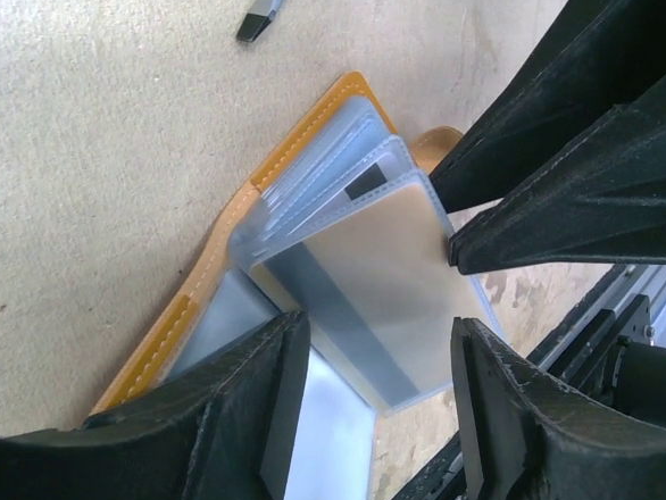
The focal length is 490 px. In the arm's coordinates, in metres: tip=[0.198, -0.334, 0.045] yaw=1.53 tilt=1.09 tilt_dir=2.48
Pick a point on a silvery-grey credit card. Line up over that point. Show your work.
Silvery-grey credit card: pixel (372, 286)
Spot straight below the gripper: (348, 320)
Error right in the image: about 0.002 m
Error up in the image: about 0.012 m
Image right, in the arm's axes = (cos(yaw), sin(yaw)) = (cos(1.53), sin(1.53)) = (0.041, 0.999)
Image up, in the arm's axes = (-sin(yaw), cos(yaw)) = (-0.999, 0.041)
Move = error right * image right + error up * image up = 0.002 * (0.041, 0.999) + 0.012 * (-0.999, 0.041) = (-0.012, 0.002) m
Target = tip + move = (0.198, -0.334) + (-0.012, 0.002) = (0.186, -0.332) m
Distance to move = sqrt((-0.012)^2 + 0.002^2) = 0.012 m
Lined up before the move (within 0.02 m)? 0.012 < 0.02, so yes
